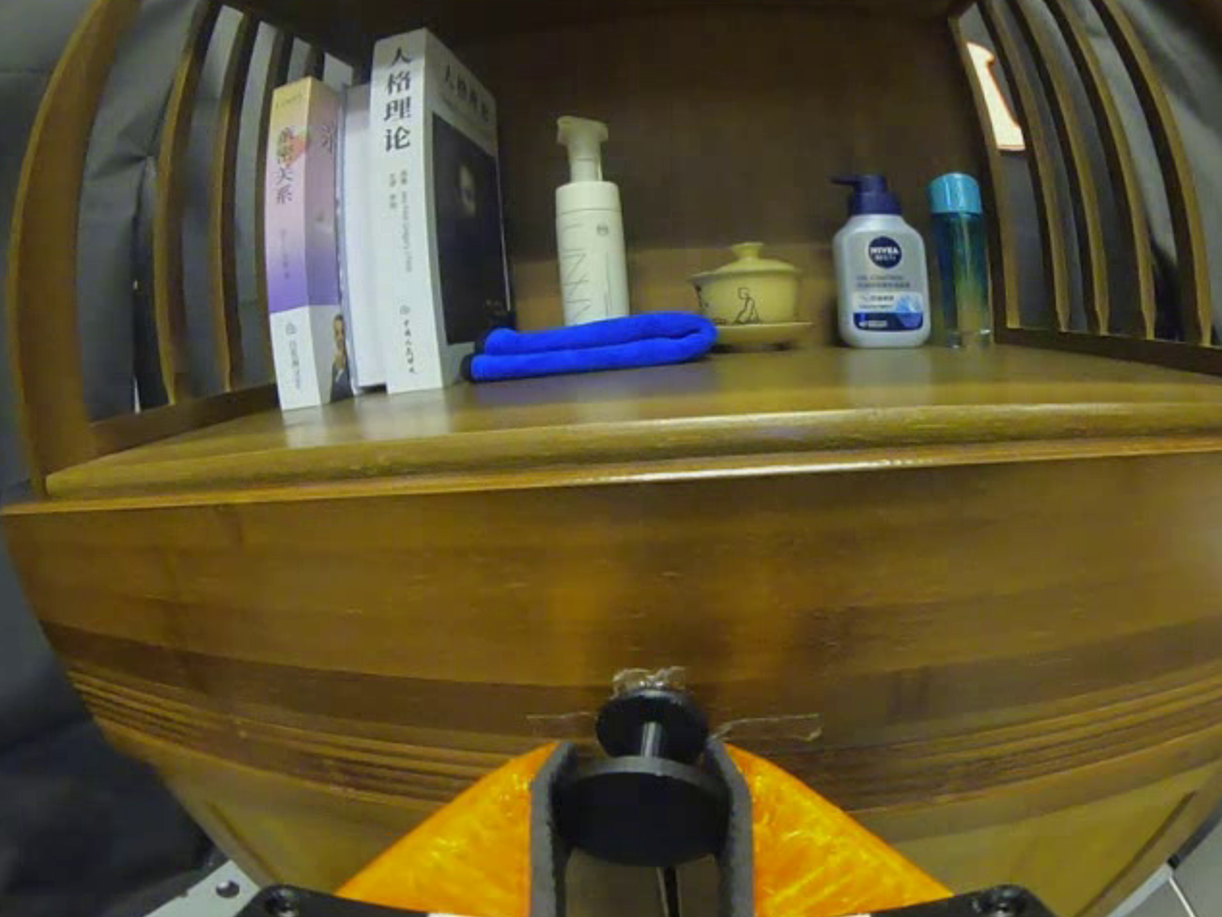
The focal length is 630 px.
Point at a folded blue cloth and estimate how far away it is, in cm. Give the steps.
Pixel: (591, 346)
Endpoints: (470, 359), (716, 332)
Size in pixels = sqrt((716 - 470)^2 + (359 - 332)^2) = 247 px
Physical size: about 13.4 cm
Distance = focal length * physical size / size in pixels = 630 * 13.4 / 247 = 34.2 cm
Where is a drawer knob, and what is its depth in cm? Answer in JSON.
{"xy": [641, 805], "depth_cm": 11.1}
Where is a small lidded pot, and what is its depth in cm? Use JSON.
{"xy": [751, 292], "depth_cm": 37.7}
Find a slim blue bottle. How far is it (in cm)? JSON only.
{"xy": [958, 255], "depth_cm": 36.1}
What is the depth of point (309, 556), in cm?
15.8
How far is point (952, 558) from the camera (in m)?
0.14
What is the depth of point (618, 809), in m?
0.11
